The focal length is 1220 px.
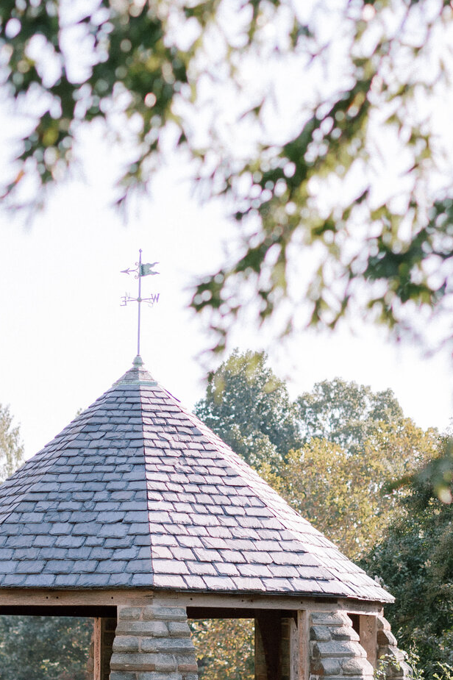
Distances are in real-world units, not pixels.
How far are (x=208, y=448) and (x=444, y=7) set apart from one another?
8223mm

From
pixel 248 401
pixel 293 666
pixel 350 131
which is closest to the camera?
pixel 350 131

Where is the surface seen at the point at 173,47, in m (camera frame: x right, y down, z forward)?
(-0.20, -1.07, 4.52)

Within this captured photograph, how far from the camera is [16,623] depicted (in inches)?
1250

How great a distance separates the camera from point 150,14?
14.3ft

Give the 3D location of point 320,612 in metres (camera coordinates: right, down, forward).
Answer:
(0.87, 2.52, 11.13)

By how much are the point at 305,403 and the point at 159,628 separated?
3749 cm

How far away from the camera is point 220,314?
5.02 meters

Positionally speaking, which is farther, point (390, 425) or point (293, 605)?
point (390, 425)

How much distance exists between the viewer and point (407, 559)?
18.3m

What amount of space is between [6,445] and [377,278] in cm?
3240

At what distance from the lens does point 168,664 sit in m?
10.0

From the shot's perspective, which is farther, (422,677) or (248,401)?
(248,401)

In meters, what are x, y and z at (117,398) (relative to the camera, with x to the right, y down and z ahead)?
(-1.18, 0.63, 13.06)

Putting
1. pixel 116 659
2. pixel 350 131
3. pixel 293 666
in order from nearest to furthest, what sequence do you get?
pixel 350 131, pixel 116 659, pixel 293 666

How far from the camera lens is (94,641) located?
14.1 metres

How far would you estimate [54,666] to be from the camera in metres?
29.4

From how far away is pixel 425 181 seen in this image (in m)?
5.38

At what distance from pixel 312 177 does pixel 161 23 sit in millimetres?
1050

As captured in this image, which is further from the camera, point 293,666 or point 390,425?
point 390,425

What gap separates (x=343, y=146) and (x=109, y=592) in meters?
6.30

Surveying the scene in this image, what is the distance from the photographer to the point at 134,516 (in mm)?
10995

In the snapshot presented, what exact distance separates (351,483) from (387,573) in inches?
396
